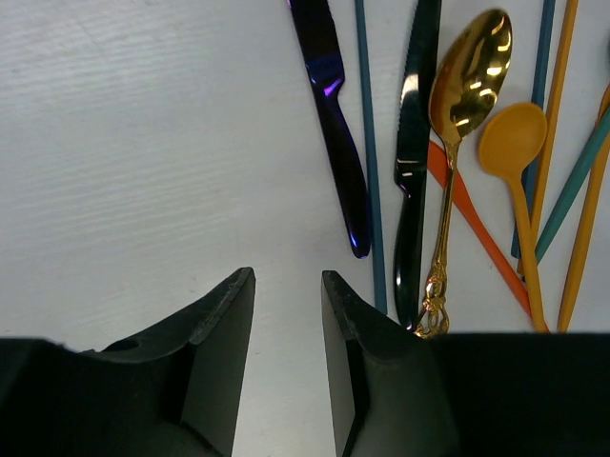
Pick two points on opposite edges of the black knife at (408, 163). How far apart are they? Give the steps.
Physical span ≈ 1.8 cm
Opposite edges: (396, 163), (426, 165)
Span in pixels = √((426 − 396)² + (165 − 163)²) = 30 px
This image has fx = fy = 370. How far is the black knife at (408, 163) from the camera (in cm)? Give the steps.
Distance = focal length × physical span / span in pixels = 370 × 1.8 / 30 = 22.2 cm
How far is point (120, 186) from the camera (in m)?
0.196
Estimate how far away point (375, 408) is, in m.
0.058
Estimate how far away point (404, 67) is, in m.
0.200
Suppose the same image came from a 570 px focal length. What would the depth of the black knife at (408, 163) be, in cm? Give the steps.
Distance = focal length × physical span / span in pixels = 570 × 1.8 / 30 = 34.2 cm
